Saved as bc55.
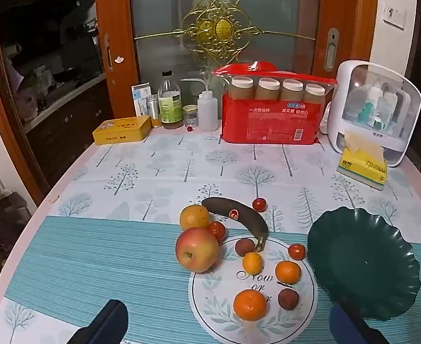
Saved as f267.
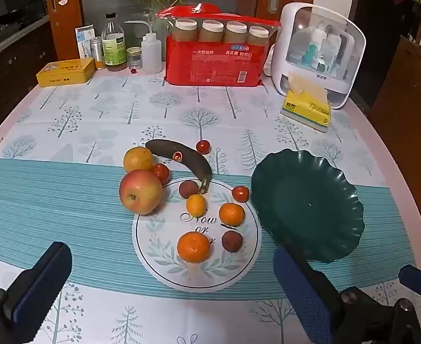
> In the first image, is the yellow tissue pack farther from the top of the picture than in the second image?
Yes.
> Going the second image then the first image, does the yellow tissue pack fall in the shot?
Yes.
